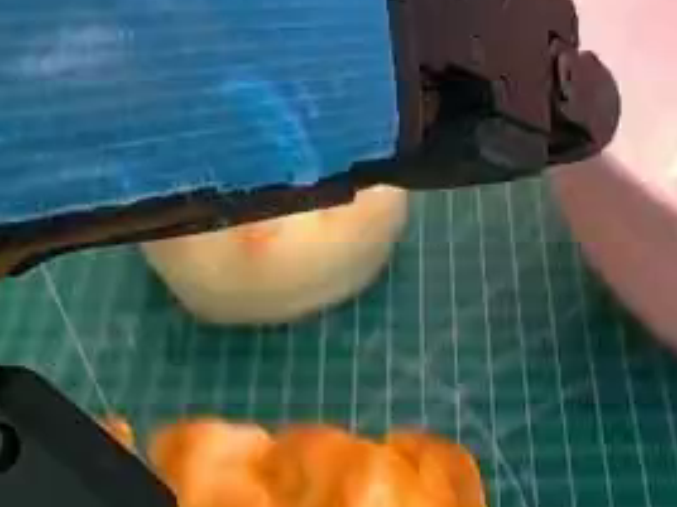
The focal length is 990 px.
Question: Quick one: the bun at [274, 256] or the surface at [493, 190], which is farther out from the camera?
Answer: The surface at [493, 190] is further.

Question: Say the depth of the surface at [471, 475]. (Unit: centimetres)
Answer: The camera is 22.5 centimetres from the surface at [471, 475].

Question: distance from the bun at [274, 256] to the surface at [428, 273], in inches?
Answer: Straight line: 2.2 inches.

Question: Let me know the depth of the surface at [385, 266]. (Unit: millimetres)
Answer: Somewhere near 313 millimetres.

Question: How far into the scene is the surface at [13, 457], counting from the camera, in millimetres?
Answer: Looks like 83 millimetres.

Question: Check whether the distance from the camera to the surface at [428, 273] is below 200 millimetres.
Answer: no

